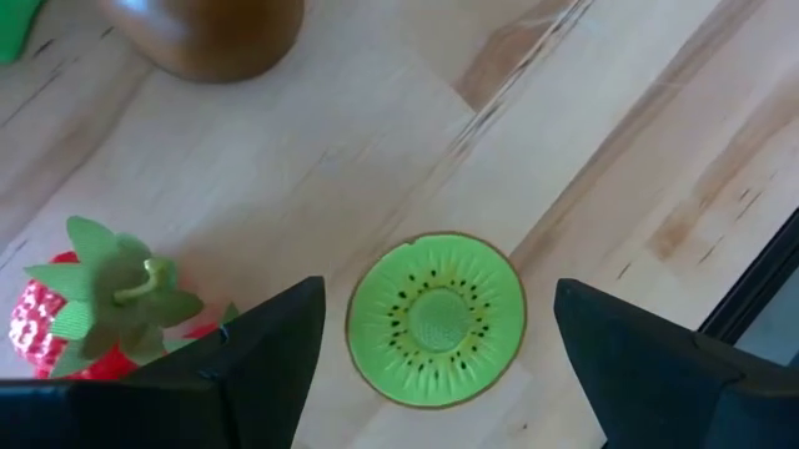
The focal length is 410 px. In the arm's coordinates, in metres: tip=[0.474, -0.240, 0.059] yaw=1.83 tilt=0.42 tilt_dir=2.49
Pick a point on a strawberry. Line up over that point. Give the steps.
Strawberry: at (40, 347)
Going straight down, the gripper lands at: (406, 278)
Error right in the image: about -0.096 m
Error up in the image: about -0.007 m
Image right, in the arm's axes = (cos(yaw), sin(yaw)) = (cos(1.83), sin(1.83)) = (-0.256, 0.967)
Image up, in the arm's axes = (-sin(yaw), cos(yaw)) = (-0.967, -0.256)
Move = error right * image right + error up * image up = -0.096 * (-0.256, 0.967) + (-0.007) * (-0.967, -0.256) = (0.031, -0.091) m
Target = tip + move = (0.474, -0.240) + (0.031, -0.091) = (0.505, -0.331) m
Distance to move = sqrt(0.031^2 + (-0.091)^2) = 0.096 m
Lined up before the move (within 0.02 m)? 0.096 >= 0.02, so no
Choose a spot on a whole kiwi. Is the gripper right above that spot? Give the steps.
Whole kiwi: at (217, 41)
Going straight down, the gripper lands at: (406, 278)
Error right in the image: about -0.054 m
Error up in the image: about 0.066 m
Image right, in the arm's axes = (cos(yaw), sin(yaw)) = (cos(1.83), sin(1.83)) = (-0.256, 0.967)
Image up, in the arm's axes = (-sin(yaw), cos(yaw)) = (-0.967, -0.256)
Move = error right * image right + error up * image up = -0.054 * (-0.256, 0.967) + 0.066 * (-0.967, -0.256) = (-0.050, -0.069) m
Target = tip + move = (0.474, -0.240) + (-0.050, -0.069) = (0.424, -0.309) m
Distance to move = sqrt((-0.050)^2 + (-0.069)^2) = 0.085 m
Lined up (within 0.02 m)? 0.085 >= 0.02, so no
